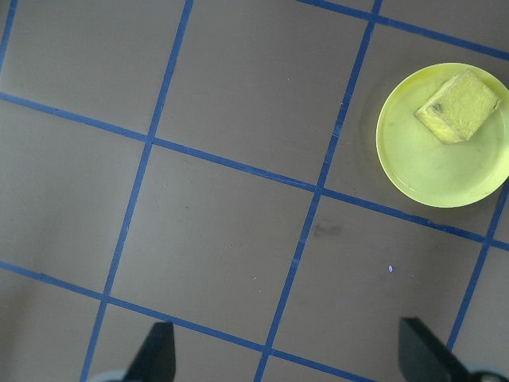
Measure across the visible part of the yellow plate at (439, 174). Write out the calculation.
Physical size ~ 18.4 cm
Edge pixels: (442, 64), (442, 206)
Apparent size = 206 - 64 = 142 px
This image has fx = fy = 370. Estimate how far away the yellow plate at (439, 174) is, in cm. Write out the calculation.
Distance from the camera = focal length * physical size / apparent size = 370 * 18.4 / 142 = 47.9 cm
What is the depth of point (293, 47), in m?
0.498
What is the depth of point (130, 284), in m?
0.534
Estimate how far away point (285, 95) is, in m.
0.503
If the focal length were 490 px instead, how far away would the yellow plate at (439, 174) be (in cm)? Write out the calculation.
Distance from the camera = focal length * physical size / apparent size = 490 * 18.4 / 142 = 63.5 cm
